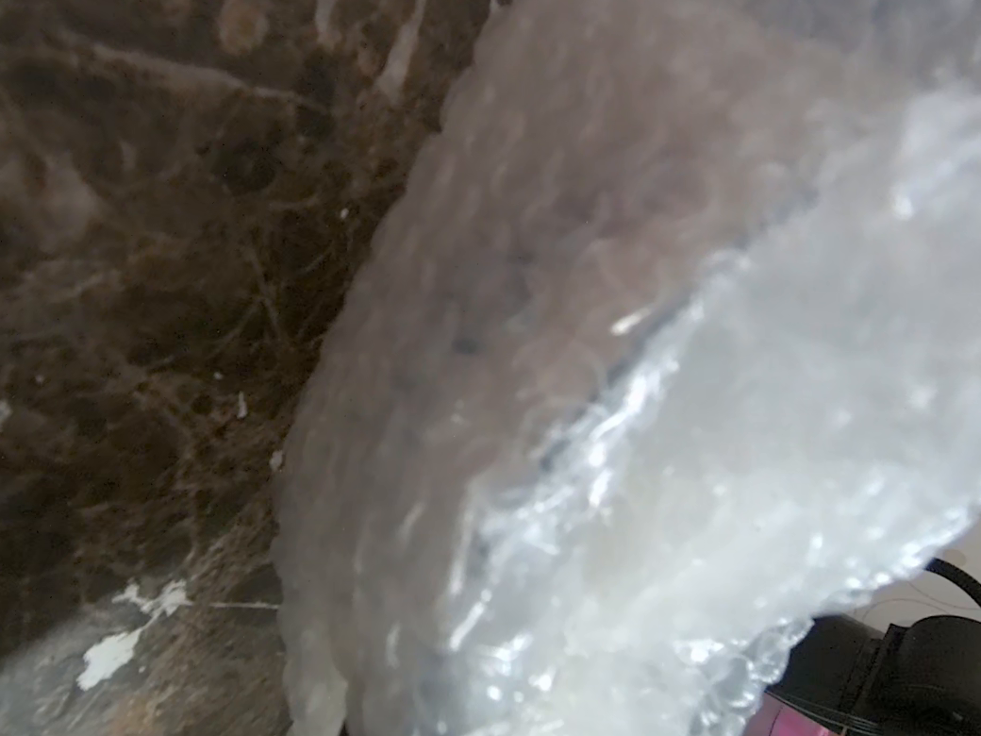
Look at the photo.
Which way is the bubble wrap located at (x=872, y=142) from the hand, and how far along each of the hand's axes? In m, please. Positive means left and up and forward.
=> [-0.037, 0.081, -0.009]
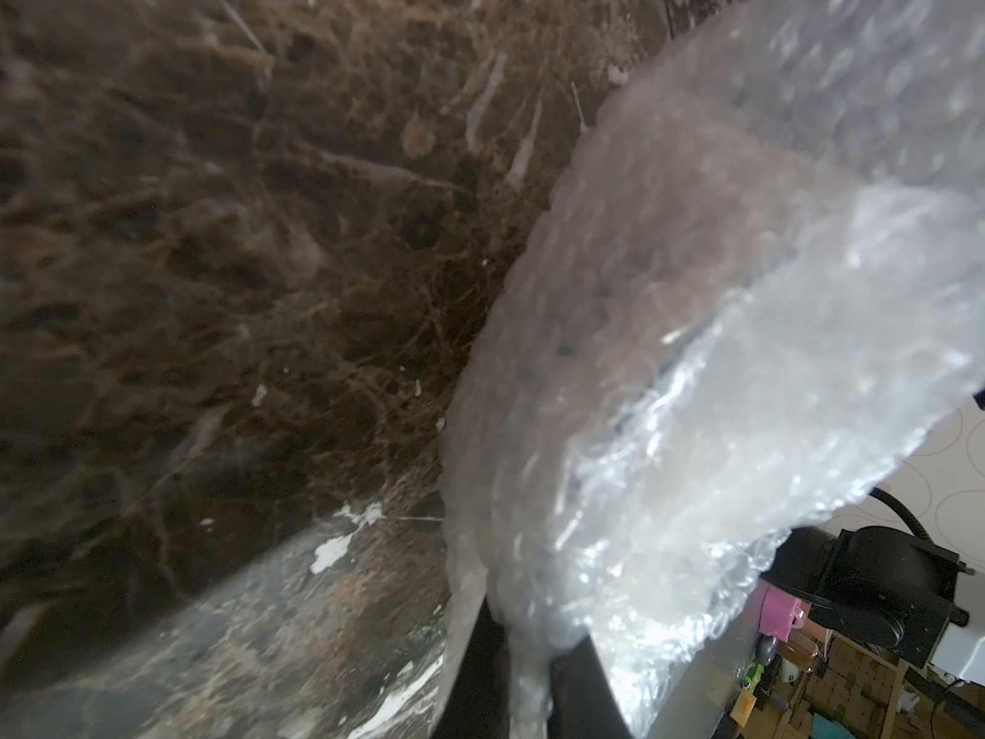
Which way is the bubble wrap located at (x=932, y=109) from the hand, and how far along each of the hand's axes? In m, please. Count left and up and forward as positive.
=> [-0.055, 0.092, 0.003]
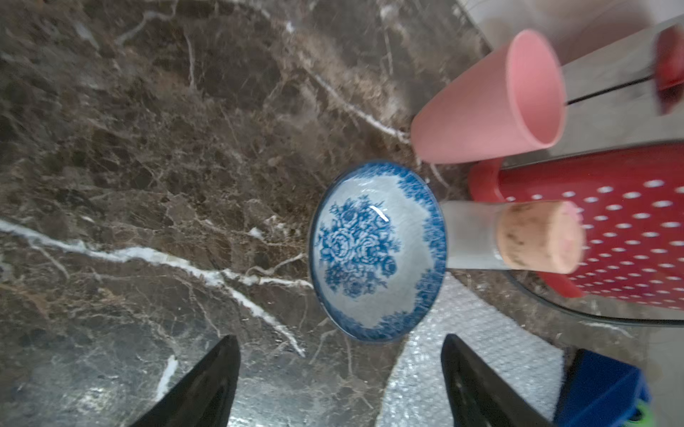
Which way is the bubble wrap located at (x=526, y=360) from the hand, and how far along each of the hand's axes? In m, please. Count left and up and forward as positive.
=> [-0.255, -0.227, 0.143]
